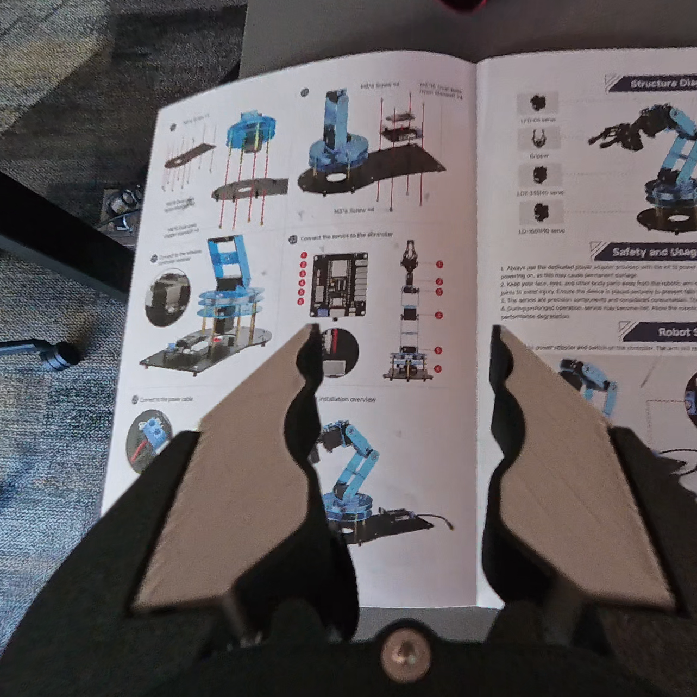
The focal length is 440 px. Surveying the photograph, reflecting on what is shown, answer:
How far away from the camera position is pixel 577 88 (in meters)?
0.23

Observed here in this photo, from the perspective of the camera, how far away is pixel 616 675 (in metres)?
0.04

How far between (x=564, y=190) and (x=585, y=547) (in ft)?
0.68

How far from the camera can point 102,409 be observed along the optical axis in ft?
3.65

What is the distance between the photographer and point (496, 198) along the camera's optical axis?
226 millimetres

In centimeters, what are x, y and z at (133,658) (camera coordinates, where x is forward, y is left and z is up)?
(5.7, 2.6, -3.9)

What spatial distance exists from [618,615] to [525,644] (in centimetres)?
1.6

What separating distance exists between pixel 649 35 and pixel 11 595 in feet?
4.62

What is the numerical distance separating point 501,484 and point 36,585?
1.29 metres

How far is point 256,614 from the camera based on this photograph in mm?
66

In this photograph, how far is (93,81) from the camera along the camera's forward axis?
4.355 feet

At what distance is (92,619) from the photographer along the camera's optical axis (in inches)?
2.47

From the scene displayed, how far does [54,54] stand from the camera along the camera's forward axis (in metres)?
1.38

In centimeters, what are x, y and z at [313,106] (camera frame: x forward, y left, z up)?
(25.9, 1.5, 13.5)

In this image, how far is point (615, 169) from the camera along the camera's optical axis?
0.702ft

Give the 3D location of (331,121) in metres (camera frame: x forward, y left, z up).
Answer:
(0.253, 0.005, 0.124)

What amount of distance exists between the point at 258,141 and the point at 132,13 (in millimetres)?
1424
